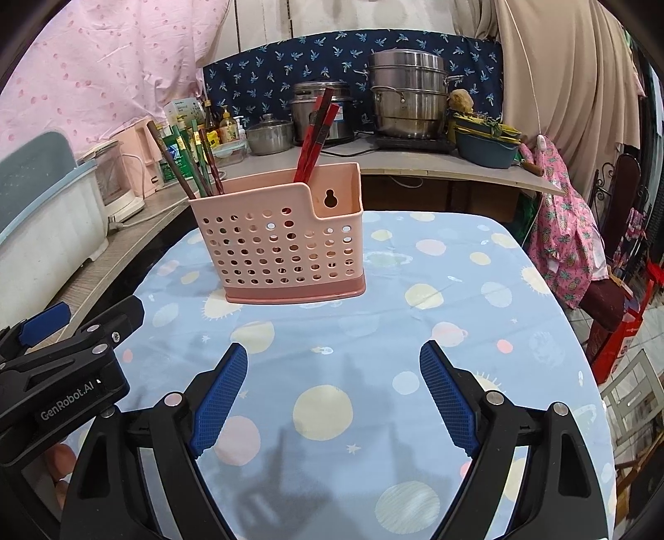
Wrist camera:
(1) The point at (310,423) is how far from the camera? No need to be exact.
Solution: Around 20 centimeters.
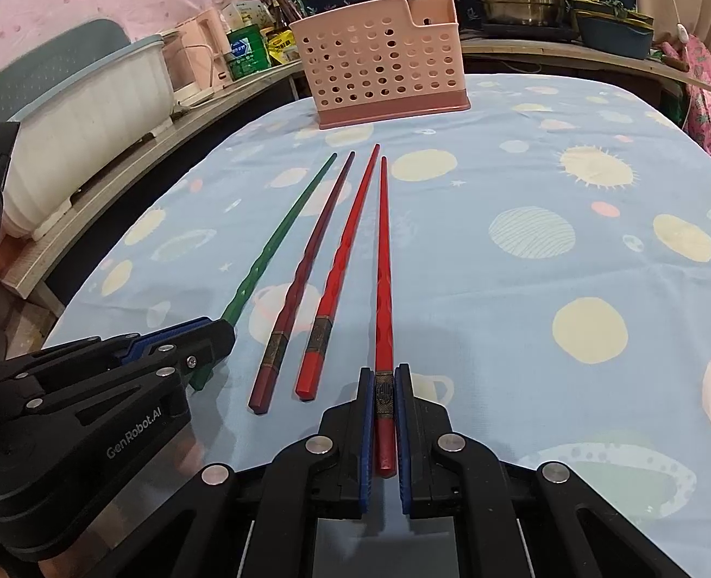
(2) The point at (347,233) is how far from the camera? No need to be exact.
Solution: Around 20 centimeters.
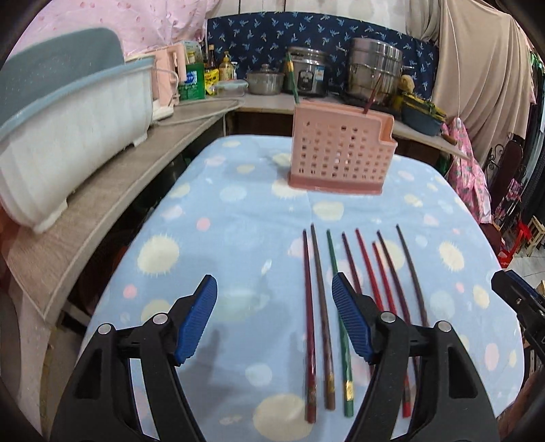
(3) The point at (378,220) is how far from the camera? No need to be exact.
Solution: Around 31 centimeters.
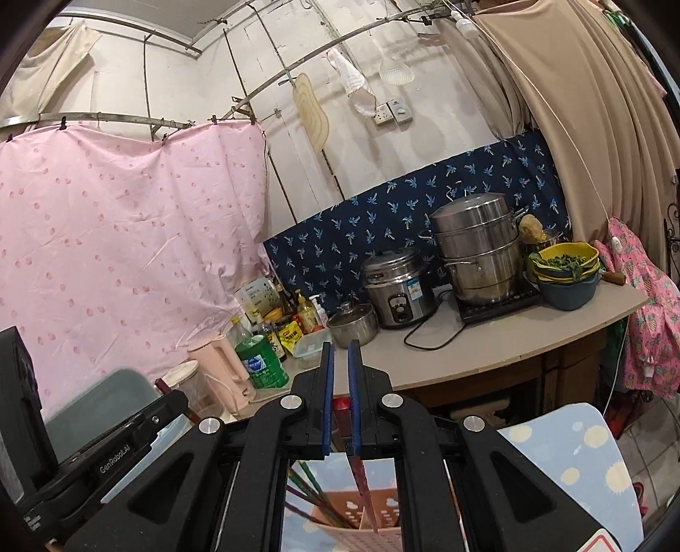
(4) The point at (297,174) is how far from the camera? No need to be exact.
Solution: Around 126 centimeters.
